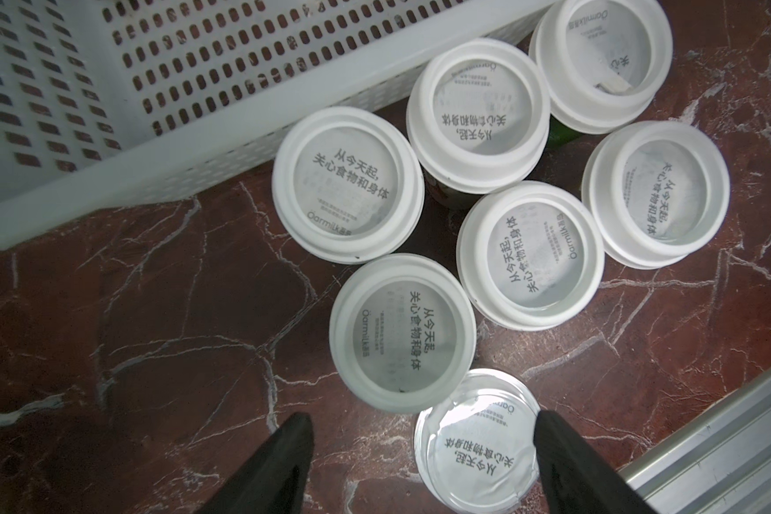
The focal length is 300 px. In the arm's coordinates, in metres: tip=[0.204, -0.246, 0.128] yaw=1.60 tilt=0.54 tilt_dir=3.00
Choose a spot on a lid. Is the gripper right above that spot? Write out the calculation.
Lid: at (401, 320)
Spot straight below the gripper: (412, 374)
Offset right in the image ~ -0.005 m
Offset up in the image ~ 0.024 m
Image right, in the arm's axes = (cos(yaw), sin(yaw)) = (cos(1.60), sin(1.60)) = (-0.029, 1.000)
Image up, in the arm's axes = (-sin(yaw), cos(yaw)) = (-1.000, -0.029)
Move = offset right * image right + offset up * image up = -0.005 * (-0.029, 1.000) + 0.024 * (-1.000, -0.029) = (-0.024, -0.006) m
New position = tip + move = (0.204, -0.246) + (-0.024, -0.006) = (0.180, -0.252) m
Distance to move = sqrt((-0.024)**2 + (-0.006)**2) = 0.025 m
Lined up (within 0.02 m)? 0.025 >= 0.02, so no
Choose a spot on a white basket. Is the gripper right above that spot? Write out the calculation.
White basket: at (286, 53)
Spot straight below the gripper: (412, 374)
Offset right in the image ~ -0.083 m
Offset up in the image ~ 0.191 m
Image right, in the arm's axes = (cos(yaw), sin(yaw)) = (cos(1.60), sin(1.60)) = (-0.029, 1.000)
Image up, in the arm's axes = (-sin(yaw), cos(yaw)) = (-1.000, -0.029)
Move = offset right * image right + offset up * image up = -0.083 * (-0.029, 1.000) + 0.191 * (-1.000, -0.029) = (-0.189, -0.089) m
New position = tip + move = (0.204, -0.246) + (-0.189, -0.089) = (0.015, -0.335) m
Distance to move = sqrt((-0.189)**2 + (-0.089)**2) = 0.209 m
Lined up (within 0.02 m)? 0.209 >= 0.02, so no
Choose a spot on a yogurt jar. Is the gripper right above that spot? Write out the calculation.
Yogurt jar: at (348, 178)
Spot straight below the gripper: (412, 374)
Offset right in the image ~ -0.031 m
Offset up in the image ~ 0.090 m
Image right, in the arm's axes = (cos(yaw), sin(yaw)) = (cos(1.60), sin(1.60)) = (-0.029, 1.000)
Image up, in the arm's axes = (-sin(yaw), cos(yaw)) = (-1.000, -0.029)
Move = offset right * image right + offset up * image up = -0.031 * (-0.029, 1.000) + 0.090 * (-1.000, -0.029) = (-0.089, -0.034) m
New position = tip + move = (0.204, -0.246) + (-0.089, -0.034) = (0.115, -0.280) m
Distance to move = sqrt((-0.089)**2 + (-0.034)**2) = 0.095 m
Lined up (within 0.02 m)? 0.095 >= 0.02, so no
